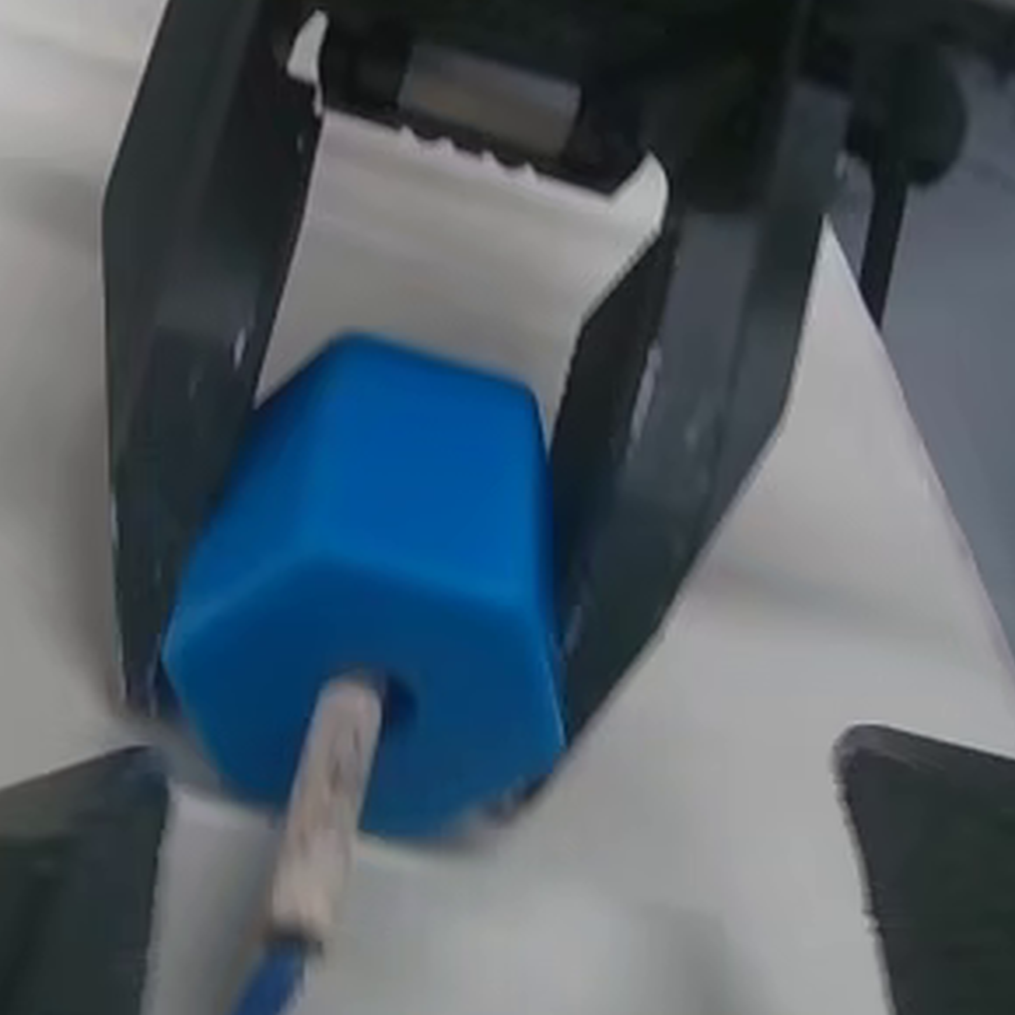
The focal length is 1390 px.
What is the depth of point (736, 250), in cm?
11.9
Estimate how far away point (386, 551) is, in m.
0.10
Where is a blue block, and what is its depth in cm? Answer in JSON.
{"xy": [372, 540], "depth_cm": 10.4}
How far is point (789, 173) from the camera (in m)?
0.12
